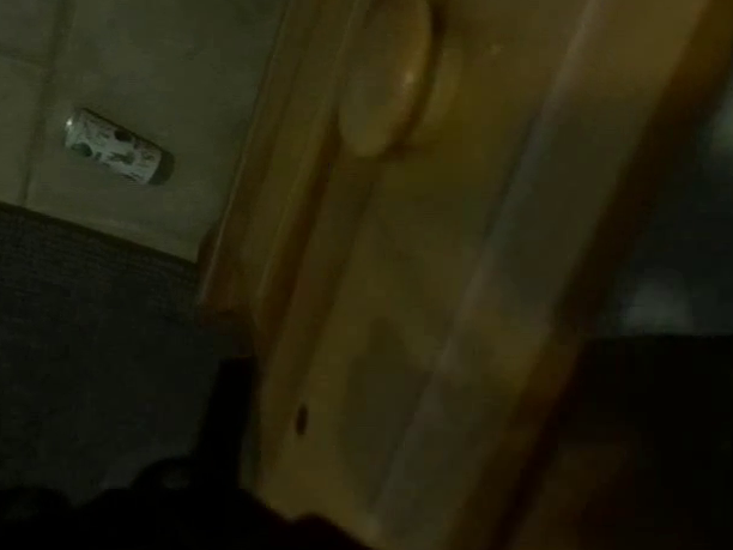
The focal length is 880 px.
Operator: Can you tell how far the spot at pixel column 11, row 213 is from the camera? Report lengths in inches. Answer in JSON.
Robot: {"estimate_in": 36.0}
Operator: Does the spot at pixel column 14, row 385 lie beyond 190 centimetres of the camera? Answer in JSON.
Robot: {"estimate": false}
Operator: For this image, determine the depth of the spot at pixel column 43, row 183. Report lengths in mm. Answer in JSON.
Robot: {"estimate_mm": 913}
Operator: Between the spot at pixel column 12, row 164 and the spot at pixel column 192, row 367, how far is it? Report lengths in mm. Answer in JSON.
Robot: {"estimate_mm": 313}
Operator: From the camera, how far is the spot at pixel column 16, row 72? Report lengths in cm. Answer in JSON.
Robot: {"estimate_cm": 85.6}
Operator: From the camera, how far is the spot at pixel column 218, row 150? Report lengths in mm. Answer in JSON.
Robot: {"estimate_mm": 949}
